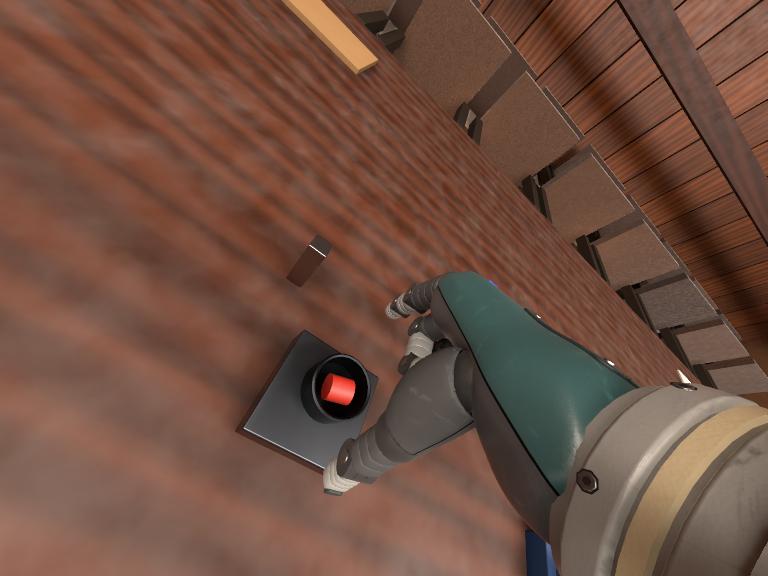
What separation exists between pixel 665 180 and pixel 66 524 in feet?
11.063

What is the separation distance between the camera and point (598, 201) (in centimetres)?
172.2

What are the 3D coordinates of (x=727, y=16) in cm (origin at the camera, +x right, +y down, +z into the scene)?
(199.5, -157.7, 158.8)

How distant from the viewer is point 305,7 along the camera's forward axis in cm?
61.1

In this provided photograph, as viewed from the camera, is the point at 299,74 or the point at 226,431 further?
the point at 299,74

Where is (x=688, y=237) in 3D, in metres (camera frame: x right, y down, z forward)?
(2.747, -0.456, 2.468)

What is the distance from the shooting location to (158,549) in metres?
0.177

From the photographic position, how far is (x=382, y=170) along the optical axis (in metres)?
0.532

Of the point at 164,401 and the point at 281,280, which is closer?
the point at 164,401

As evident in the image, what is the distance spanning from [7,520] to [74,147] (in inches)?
11.08

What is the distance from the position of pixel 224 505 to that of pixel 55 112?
37.2 cm

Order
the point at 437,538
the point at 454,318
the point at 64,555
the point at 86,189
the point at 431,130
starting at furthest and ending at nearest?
the point at 431,130 > the point at 437,538 > the point at 86,189 > the point at 64,555 > the point at 454,318

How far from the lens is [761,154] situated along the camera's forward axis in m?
1.954

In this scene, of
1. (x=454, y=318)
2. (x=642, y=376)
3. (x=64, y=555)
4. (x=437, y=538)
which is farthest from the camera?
(x=642, y=376)

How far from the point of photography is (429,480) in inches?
12.10

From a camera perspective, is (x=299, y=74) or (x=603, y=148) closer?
(x=299, y=74)

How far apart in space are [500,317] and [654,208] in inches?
131.05

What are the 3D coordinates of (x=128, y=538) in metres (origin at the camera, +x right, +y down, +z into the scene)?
(-0.160, 0.157, 0.172)

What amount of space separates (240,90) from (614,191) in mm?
2062

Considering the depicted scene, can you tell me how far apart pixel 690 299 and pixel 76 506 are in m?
3.055

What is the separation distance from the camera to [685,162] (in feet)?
6.904

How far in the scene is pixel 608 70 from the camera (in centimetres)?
187.6

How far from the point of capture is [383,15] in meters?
1.347
